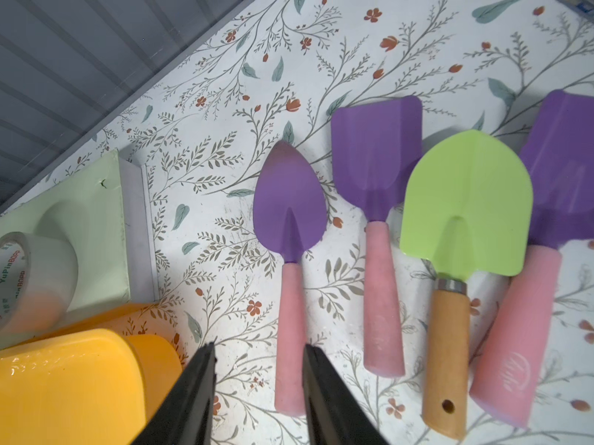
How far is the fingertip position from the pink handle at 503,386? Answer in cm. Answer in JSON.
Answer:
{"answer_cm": 15.1}
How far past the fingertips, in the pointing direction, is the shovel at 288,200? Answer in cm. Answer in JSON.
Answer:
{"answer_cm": 16.2}
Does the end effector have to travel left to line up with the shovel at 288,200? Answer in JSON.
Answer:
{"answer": false}
